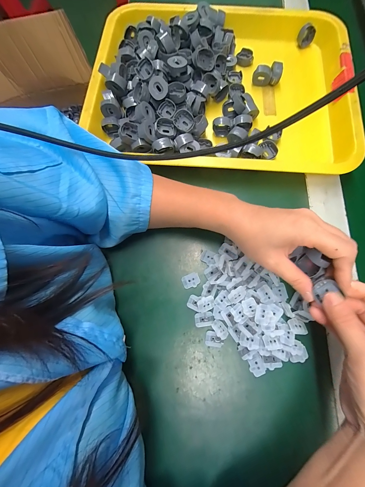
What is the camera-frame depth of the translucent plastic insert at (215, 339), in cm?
24.0
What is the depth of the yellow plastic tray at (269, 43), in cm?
31.2
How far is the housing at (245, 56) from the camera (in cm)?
34.5
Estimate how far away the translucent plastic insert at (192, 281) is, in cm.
25.8
